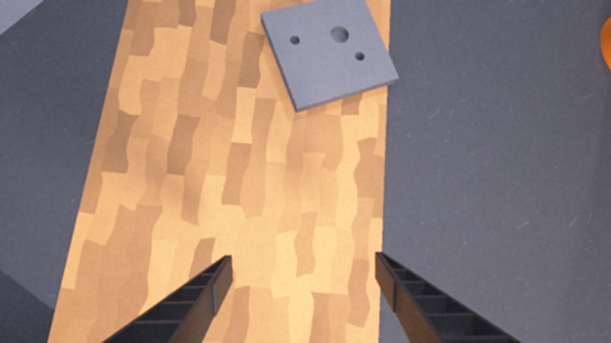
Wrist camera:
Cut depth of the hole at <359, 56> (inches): 0.3
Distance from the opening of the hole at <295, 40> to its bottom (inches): 0.3
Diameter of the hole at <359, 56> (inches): 0.3
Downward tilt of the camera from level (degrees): 77
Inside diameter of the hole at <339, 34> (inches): 0.6
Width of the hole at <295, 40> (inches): 0.3
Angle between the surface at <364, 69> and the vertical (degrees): 90
